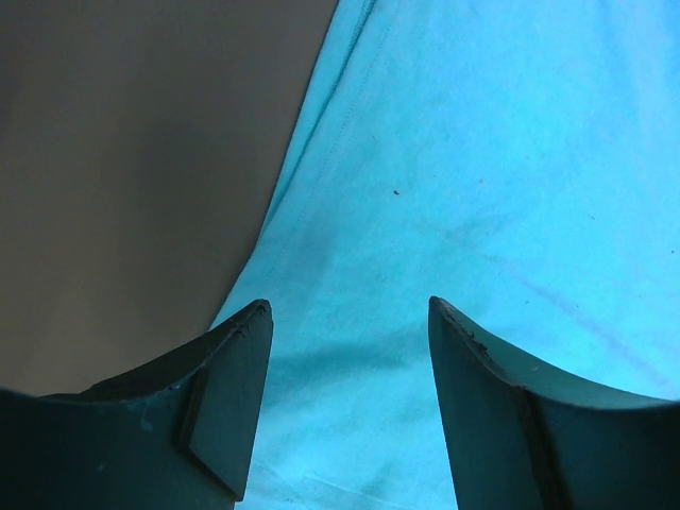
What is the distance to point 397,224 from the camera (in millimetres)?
202

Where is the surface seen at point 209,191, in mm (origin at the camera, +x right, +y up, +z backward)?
(-59, 28, -180)

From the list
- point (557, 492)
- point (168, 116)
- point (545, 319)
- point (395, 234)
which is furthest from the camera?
point (545, 319)

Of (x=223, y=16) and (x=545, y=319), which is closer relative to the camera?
(x=223, y=16)

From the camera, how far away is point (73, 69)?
0.162 meters

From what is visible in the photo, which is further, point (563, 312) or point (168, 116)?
point (563, 312)

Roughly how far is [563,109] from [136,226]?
0.236m

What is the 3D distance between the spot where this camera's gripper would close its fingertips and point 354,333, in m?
0.051

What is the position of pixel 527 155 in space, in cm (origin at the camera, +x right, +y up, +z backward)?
(10.2, 5.6, -23.2)

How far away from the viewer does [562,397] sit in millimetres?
63

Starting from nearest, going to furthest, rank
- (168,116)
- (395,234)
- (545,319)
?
(168,116) < (395,234) < (545,319)

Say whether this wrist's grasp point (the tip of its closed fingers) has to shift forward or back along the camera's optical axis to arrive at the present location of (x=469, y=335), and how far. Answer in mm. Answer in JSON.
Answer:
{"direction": "back", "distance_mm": 43}

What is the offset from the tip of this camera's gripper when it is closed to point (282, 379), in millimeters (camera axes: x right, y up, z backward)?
(-30, -37, -38)

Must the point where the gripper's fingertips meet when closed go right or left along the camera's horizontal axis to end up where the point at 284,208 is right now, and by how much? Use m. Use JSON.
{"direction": "left", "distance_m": 0.028}

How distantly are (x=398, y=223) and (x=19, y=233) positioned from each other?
15.9 cm

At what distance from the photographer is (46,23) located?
158 millimetres

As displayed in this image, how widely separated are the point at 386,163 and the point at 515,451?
15.3 cm

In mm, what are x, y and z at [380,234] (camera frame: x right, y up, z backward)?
(17, 10, -199)

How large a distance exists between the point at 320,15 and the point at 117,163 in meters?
0.113

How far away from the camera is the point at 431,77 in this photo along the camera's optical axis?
209 millimetres

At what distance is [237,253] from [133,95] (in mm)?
78

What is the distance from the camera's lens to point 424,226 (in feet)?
0.682

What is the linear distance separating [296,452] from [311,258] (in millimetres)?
90

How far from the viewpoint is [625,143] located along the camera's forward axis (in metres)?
0.257

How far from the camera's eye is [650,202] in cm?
26.7

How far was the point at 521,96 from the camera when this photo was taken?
0.229 metres

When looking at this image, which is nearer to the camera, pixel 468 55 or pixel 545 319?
pixel 468 55
